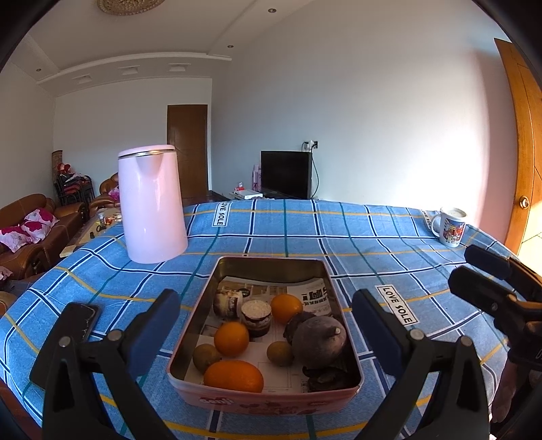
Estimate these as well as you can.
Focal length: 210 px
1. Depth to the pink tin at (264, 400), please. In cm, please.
11 centimetres.
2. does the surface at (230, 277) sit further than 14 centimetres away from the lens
Yes.
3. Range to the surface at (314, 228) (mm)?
481 millimetres.
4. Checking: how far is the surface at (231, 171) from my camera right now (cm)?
340 centimetres.
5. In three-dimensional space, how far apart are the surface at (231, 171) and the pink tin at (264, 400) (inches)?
139 inches.
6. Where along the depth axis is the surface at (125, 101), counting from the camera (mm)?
2745 millimetres.
